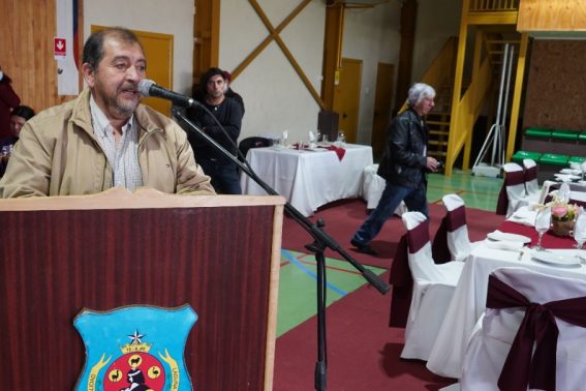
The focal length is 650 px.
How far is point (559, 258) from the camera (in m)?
3.17
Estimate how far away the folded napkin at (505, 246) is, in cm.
345.7
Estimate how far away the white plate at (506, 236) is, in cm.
363.5
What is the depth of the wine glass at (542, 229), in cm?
347.9
